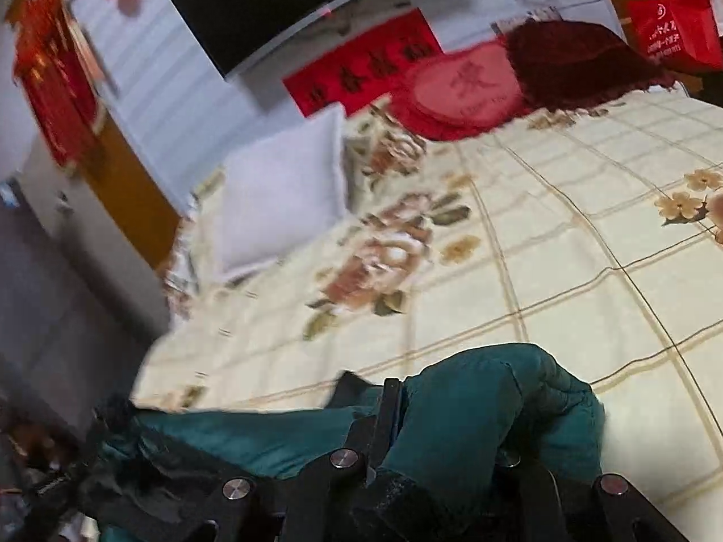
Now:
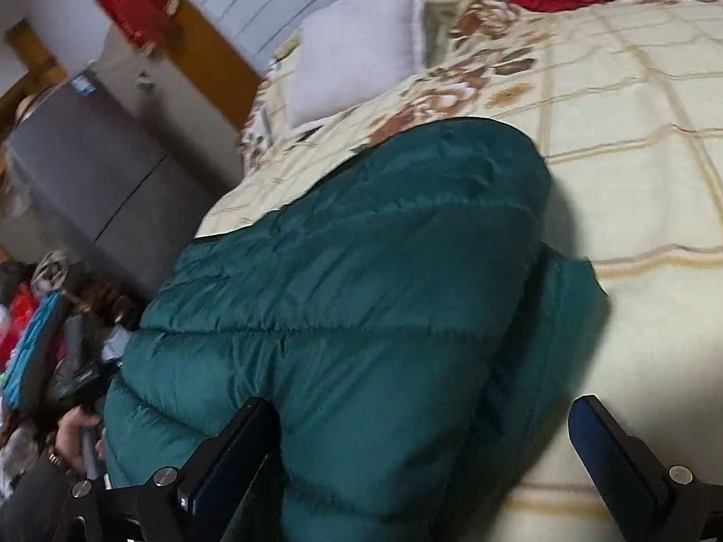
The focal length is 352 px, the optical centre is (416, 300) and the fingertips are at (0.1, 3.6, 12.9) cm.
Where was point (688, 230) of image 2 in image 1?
[638, 346]
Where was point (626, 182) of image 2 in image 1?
[586, 322]
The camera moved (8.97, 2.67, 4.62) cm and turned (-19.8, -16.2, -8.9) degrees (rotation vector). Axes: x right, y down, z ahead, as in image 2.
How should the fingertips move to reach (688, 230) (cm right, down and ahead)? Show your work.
Match in image 1: (638, 346)
Lens distortion: noticeable, but triangulation still works here
Corrected for the turn = (638, 346) rotated by (19.8, 16.2, 8.9) degrees = (808, 271)
Parallax in x = 808 - 688 = 120 px
Pixels from centre = 808 - 416 = 392 px
Depth = (focal length * move right - pixels from centre * move ahead) / parallax = (352 * 8.97 - 392 * 4.62) / 120 = (3157.44 - 1811.04) / 120 = 1346.4 / 120 = 11.2 cm
Right of the camera ≈ 11.3 cm
Down from the camera ≈ -2.9 cm
From the fingertips = (right, down, depth) - fingertips = (11.3, -2.9, 11.2) - (0.1, 3.6, 12.9) = (11.2, -6.5, -1.7) cm
Would the fingertips close on that exact spot? no
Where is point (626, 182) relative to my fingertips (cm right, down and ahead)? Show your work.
Match in image 1: (586, 322)
Lens distortion: too large to triangulate
Depth ≈ 15.7 cm
Right of the camera ≈ 11.3 cm
Down from the camera ≈ -6.4 cm
From the fingertips = (right, down, depth) - fingertips = (11.3, -6.4, 15.7) - (0.1, 3.6, 12.9) = (11.2, -10.0, 2.8) cm
Would the fingertips close on that exact spot? no
